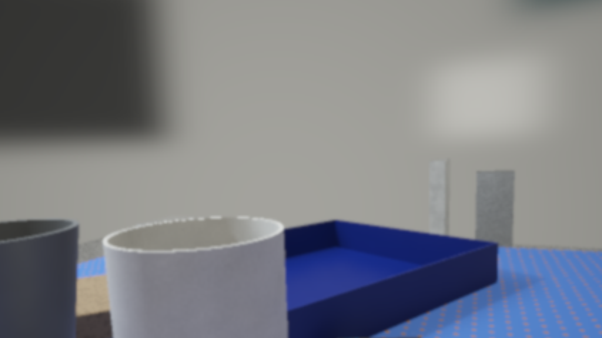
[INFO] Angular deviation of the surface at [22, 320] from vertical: 8°
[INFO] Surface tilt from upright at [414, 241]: 0°
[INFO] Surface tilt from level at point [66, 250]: 82°
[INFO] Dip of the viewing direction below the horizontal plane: 2°
